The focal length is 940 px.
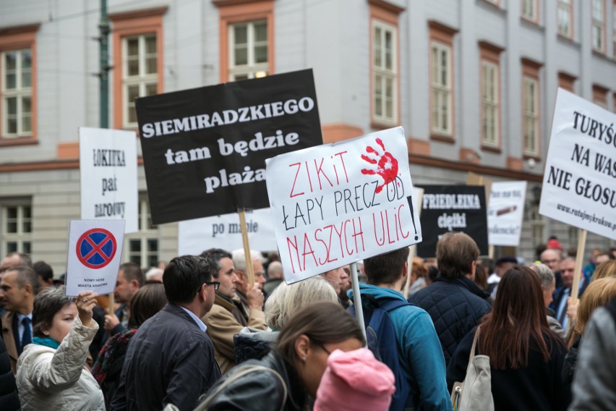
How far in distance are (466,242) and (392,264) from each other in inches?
50.5

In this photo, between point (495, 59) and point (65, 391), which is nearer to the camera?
point (65, 391)

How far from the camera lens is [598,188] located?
7.77 meters

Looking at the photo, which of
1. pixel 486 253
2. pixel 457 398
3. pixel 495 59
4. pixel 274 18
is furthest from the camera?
pixel 495 59

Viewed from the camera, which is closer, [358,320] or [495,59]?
[358,320]

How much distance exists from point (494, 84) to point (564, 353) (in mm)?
25502

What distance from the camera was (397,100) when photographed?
24.7m

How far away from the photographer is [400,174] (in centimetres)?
514

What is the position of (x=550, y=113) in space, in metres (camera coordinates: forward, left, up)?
(33.03, -8.55, 3.25)

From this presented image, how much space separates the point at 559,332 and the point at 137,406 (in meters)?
3.11

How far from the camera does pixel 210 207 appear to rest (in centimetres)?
756

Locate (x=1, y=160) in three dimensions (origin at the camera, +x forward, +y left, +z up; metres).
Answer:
(26.19, 8.57, 1.26)

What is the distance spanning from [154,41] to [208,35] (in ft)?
5.89

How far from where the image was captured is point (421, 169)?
82.7 ft

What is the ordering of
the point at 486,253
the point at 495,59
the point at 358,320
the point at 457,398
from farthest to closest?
the point at 495,59, the point at 486,253, the point at 457,398, the point at 358,320

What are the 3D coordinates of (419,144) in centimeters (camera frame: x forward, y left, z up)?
(2528, -301, 165)

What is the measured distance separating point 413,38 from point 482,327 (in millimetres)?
20745

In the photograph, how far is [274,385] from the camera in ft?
10.2

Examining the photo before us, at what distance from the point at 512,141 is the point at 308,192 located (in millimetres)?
26878

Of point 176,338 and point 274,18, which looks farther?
point 274,18

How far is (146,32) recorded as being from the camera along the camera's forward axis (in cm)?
2489

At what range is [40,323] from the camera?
5.77 m

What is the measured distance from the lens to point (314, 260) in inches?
191
